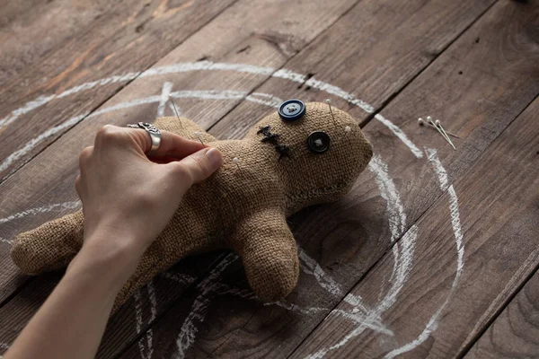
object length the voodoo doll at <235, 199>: 0.261 m.
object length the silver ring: 0.021 m.
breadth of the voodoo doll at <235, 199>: 0.144 m.
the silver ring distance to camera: 0.704 m.
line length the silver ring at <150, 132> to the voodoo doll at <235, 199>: 0.076 m.
